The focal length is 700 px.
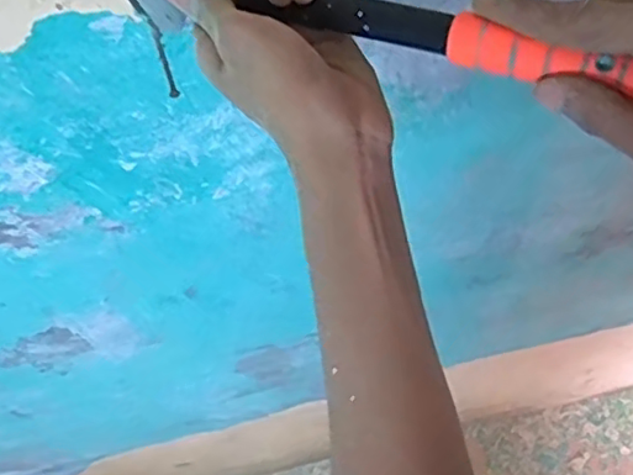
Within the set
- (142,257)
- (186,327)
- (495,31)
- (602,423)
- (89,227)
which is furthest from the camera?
(602,423)

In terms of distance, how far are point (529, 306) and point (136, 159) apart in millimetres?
792

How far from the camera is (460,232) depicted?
32.13 inches

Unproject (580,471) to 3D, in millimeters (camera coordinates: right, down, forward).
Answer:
(766, 680, 1910)

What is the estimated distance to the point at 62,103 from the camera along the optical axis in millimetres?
515

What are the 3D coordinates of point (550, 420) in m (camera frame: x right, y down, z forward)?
(0.703, 0.547, 1.994)

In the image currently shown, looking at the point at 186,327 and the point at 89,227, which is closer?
the point at 89,227

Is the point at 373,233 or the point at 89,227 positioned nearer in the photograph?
the point at 373,233

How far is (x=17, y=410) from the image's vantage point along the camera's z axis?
106.0cm

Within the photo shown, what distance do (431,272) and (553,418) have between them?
1.303m

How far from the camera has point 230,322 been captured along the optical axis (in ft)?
3.073

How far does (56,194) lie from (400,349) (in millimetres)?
384

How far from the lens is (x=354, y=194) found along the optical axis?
0.338 m

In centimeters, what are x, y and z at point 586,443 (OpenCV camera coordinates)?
(79.9, 60.9, 195.3)

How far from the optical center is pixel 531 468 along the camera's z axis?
1940mm

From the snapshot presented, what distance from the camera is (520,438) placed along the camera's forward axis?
1.984 m

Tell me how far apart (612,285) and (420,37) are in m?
0.997

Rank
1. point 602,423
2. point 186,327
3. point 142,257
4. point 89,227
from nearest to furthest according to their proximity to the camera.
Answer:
point 89,227 → point 142,257 → point 186,327 → point 602,423

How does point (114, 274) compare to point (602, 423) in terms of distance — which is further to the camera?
point (602, 423)

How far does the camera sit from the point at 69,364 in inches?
37.55

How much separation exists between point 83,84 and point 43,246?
0.728 ft

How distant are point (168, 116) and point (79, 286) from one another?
29.2cm

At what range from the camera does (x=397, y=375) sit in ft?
1.099
